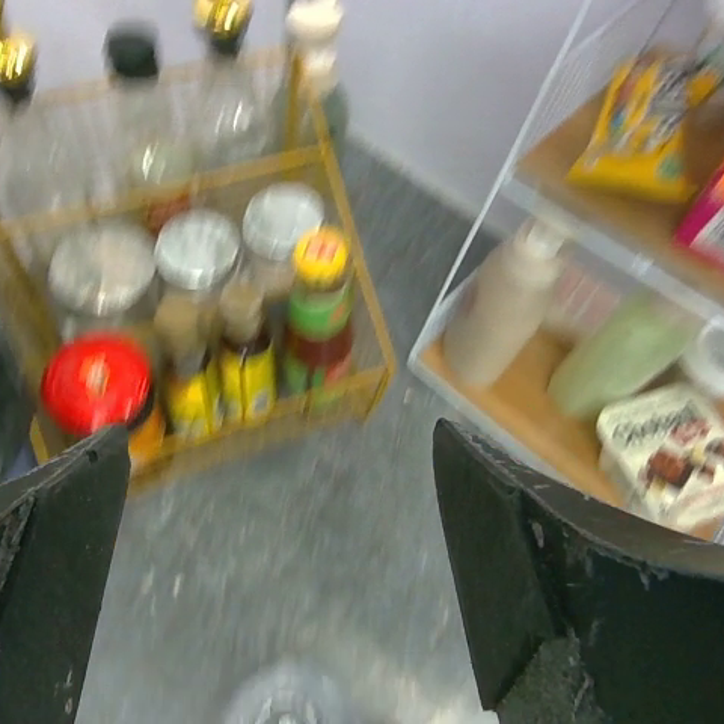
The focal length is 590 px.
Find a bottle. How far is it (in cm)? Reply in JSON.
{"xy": [246, 361], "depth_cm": 41.7}
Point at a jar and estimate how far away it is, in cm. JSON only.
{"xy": [95, 383], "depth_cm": 35.9}
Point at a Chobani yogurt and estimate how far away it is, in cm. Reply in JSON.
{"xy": [679, 468], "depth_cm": 48.2}
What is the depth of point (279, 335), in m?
0.44
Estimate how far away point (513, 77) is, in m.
0.59
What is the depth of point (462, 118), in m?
0.66
